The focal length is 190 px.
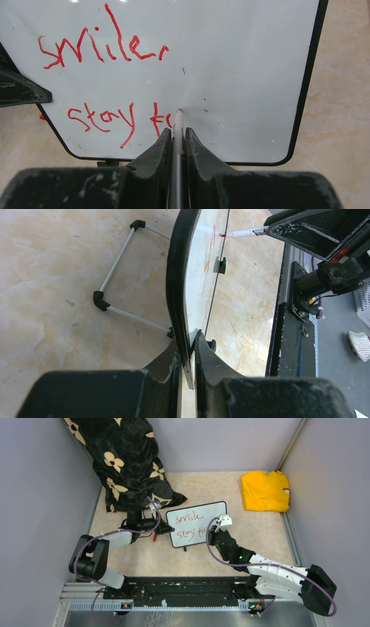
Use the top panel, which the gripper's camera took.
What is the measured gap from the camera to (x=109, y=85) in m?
0.20

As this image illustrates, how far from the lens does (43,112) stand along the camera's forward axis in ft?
0.78

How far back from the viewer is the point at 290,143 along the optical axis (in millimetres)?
203

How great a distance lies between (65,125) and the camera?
0.24 meters

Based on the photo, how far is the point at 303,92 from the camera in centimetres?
16.9

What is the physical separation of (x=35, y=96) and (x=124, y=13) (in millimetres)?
150

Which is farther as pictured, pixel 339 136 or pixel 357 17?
pixel 357 17

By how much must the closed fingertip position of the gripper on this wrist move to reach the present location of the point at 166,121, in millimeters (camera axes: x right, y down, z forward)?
(-17, -2, 65)

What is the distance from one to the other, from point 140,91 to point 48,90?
0.371 ft

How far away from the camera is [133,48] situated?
0.566ft

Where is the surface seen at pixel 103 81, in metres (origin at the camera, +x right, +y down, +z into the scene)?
(-0.086, -0.025, 0.197)

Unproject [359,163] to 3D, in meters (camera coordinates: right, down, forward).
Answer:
(0.218, 0.072, 0.233)

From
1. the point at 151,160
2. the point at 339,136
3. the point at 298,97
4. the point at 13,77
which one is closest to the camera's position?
the point at 151,160

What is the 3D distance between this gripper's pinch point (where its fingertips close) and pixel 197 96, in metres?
0.05

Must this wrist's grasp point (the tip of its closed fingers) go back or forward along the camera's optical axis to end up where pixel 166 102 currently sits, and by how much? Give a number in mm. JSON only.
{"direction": "forward", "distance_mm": 50}

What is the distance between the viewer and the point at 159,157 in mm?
85

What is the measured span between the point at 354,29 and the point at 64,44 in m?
0.41

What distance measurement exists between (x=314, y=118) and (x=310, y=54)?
149 millimetres

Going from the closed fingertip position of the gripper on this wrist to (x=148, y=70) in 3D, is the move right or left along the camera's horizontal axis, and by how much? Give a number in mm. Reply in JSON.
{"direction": "left", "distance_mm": 32}

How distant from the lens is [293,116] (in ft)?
0.60

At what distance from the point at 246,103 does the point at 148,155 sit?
0.413ft

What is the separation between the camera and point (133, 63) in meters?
0.18

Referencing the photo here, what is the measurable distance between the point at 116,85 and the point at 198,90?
8.5cm

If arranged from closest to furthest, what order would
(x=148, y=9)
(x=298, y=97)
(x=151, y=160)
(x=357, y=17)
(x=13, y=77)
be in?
(x=151, y=160), (x=148, y=9), (x=298, y=97), (x=13, y=77), (x=357, y=17)

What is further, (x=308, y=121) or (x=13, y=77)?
(x=308, y=121)

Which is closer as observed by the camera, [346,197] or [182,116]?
[182,116]

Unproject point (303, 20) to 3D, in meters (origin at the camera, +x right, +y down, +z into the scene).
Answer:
(0.088, -0.063, 0.139)
